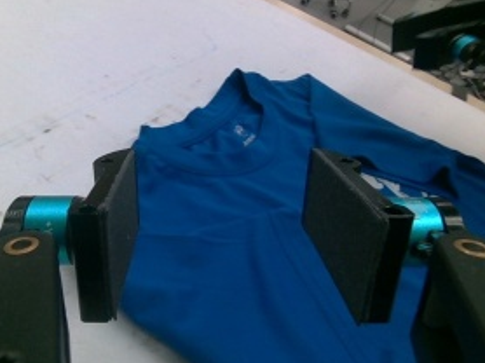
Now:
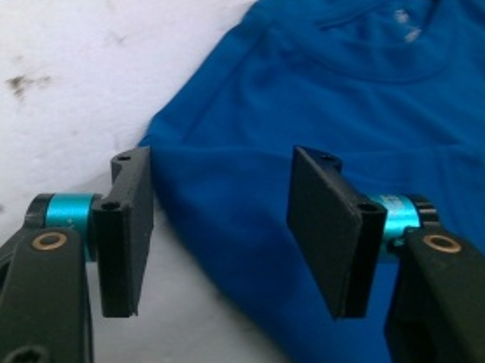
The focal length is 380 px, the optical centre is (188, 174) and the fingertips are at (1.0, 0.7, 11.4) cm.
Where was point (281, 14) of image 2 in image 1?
[154, 144]
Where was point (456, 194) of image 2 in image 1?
[286, 240]
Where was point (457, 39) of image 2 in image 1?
[280, 137]
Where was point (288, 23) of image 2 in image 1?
[159, 149]
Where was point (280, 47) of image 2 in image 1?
[156, 166]
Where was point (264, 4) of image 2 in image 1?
[141, 140]
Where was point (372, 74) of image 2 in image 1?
[222, 171]
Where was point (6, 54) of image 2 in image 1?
out of view
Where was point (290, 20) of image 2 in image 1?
[160, 146]
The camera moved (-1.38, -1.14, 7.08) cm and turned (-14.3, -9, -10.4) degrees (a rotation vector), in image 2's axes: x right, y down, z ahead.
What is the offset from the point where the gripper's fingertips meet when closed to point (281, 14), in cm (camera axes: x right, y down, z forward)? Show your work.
Same point in image 1: (154, 144)
Lens distortion: small
With the camera's turn undone = (154, 144) rotated by (14.3, 9, 10.4) degrees = (229, 44)
Disparity in x = 229 − 281 = -52 px
Pixels from centre = 229 − 188 = 41 px
Depth = (focal length × move right − pixels from centre × move ahead) / disparity = (380 × (-1.38) − 41 × 7.08) / (-52) = (-524.4 − 290.28) / (-52) = -814.68 / (-52) = 15.7 cm
Right of the camera = (x − centre x) × depth / focal length = (281 − 188) × 15.7 / 380 = 3.8 cm
Down from the camera = (y − centre y) × depth / focal length = (14 − 174) × 15.7 / 380 = -6.6 cm
Offset = (right, down, depth) − fingertips = (3.8, -6.6, 15.7) − (1.0, 0.7, 11.4) = (2.8, -7.3, 4.3) cm
Between the fingers? no
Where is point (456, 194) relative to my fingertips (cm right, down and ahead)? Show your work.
Same point in image 1: (286, 240)
Lens distortion: small
With the camera's turn undone = (286, 240) rotated by (14.3, 9, 10.4) degrees = (345, 168)
Disparity in x = 345 − 456 = -111 px
Pixels from centre = 345 − 188 = 157 px
Depth = (focal length × move right − pixels from centre × move ahead) / disparity = (380 × (-1.38) − 157 × 7.08) / (-111) = (-524.4 − 1111.56) / (-111) = -1635.96 / (-111) = 14.7 cm
Right of the camera = (x − centre x) × depth / focal length = (456 − 188) × 14.7 / 380 = 10.4 cm
Down from the camera = (y − centre y) × depth / focal length = (194 − 174) × 14.7 / 380 = 0.8 cm
Offset = (right, down, depth) − fingertips = (10.4, 0.8, 14.7) − (1.0, 0.7, 11.4) = (9.4, 0.1, 3.3) cm
Between the fingers? no
